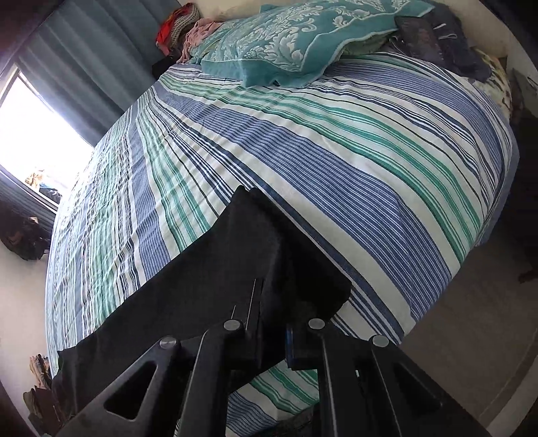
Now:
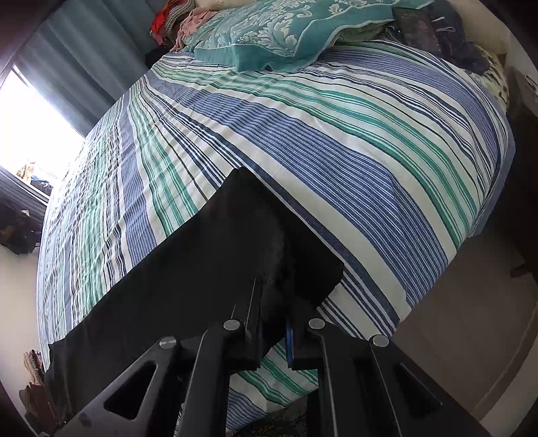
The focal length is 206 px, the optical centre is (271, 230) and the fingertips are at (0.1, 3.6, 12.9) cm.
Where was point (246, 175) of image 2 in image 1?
[257, 195]
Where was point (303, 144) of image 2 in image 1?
[312, 164]
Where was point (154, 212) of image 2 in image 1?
[167, 228]
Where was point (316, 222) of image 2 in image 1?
[325, 243]
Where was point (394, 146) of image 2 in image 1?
[399, 166]
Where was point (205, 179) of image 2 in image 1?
[218, 198]
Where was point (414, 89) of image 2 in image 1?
[419, 103]
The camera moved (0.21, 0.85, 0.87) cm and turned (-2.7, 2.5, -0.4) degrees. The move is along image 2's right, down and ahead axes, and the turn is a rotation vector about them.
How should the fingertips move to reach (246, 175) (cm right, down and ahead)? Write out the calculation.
In image 1: (257, 195)
Lens distortion: too large to triangulate
Depth ≈ 17.7 cm
Right of the camera ≈ -2.2 cm
Down from the camera ≈ -4.9 cm
From the fingertips = (right, down, depth) - fingertips = (-2.2, -4.9, 17.7) - (0.1, 3.6, 12.9) = (-2.3, -8.5, 4.8) cm
Between the fingers? no
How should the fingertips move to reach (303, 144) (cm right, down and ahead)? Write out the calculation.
In image 1: (312, 164)
Lens distortion: too large to triangulate
Depth ≈ 18.5 cm
Right of the camera ≈ 3.1 cm
Down from the camera ≈ -8.3 cm
From the fingertips = (right, down, depth) - fingertips = (3.1, -8.3, 18.5) - (0.1, 3.6, 12.9) = (3.0, -11.9, 5.6) cm
Between the fingers? no
